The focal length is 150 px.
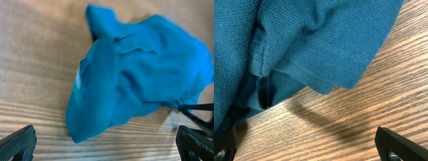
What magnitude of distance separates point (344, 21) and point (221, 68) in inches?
2.86

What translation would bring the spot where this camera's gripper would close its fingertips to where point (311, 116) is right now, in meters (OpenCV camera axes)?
(0.000, -0.005, 0.027)

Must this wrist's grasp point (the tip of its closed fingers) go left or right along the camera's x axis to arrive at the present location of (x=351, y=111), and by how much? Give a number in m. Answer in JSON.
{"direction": "right", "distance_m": 0.031}

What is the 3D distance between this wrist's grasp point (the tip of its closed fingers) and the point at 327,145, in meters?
0.039

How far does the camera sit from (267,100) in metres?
0.116

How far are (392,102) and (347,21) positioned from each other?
6.6cm

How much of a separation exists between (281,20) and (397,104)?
0.301 ft

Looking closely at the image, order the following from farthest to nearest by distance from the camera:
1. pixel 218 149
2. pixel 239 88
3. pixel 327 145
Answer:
1. pixel 327 145
2. pixel 239 88
3. pixel 218 149

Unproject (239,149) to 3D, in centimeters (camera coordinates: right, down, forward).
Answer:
(-9.0, 7.6, 15.1)

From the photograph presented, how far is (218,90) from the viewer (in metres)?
0.084

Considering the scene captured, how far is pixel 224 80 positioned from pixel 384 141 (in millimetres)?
102

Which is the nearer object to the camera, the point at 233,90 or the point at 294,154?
the point at 233,90

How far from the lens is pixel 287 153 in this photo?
0.136 metres

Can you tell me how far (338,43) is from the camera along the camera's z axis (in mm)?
78

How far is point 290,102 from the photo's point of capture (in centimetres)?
12.2

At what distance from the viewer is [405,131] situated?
107 millimetres

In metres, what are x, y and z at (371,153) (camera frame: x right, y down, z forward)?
(0.040, 0.058, 0.117)

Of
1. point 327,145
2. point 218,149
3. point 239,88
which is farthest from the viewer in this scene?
point 327,145

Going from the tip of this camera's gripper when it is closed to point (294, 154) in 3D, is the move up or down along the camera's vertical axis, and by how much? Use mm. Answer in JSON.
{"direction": "down", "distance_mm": 35}

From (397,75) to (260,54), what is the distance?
3.43 inches

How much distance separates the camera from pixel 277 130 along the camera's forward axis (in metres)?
0.132

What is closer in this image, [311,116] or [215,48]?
[215,48]

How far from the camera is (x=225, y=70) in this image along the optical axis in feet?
0.257

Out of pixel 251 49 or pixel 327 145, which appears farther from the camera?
pixel 327 145

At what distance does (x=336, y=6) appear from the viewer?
71 mm

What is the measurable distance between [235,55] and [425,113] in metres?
0.124

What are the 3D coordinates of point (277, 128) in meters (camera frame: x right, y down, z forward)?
(-0.041, 0.044, 0.132)
